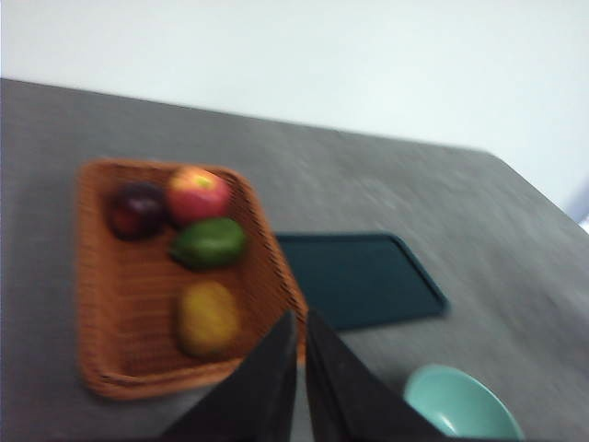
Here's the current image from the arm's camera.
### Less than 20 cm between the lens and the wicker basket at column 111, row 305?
no

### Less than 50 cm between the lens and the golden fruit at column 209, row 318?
yes

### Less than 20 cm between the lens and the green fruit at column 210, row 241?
no

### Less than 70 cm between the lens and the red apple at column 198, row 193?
yes

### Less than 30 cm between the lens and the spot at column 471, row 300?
no

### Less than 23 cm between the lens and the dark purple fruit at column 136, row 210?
no

